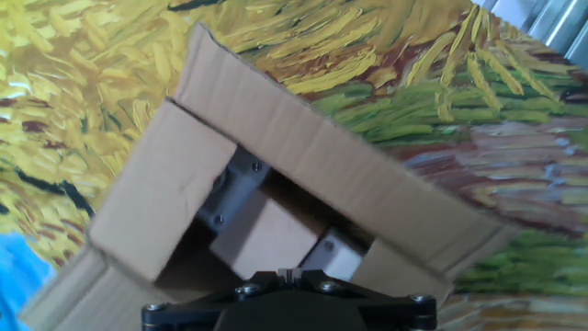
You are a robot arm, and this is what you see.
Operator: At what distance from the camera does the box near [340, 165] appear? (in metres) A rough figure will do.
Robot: 0.23 m
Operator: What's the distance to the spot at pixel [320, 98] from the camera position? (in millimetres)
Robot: 389 mm
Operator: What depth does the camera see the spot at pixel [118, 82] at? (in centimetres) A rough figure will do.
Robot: 40 cm
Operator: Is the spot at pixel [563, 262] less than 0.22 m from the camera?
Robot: No
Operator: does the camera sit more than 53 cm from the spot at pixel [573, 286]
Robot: No
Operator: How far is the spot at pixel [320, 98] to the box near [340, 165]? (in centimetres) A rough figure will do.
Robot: 17 cm
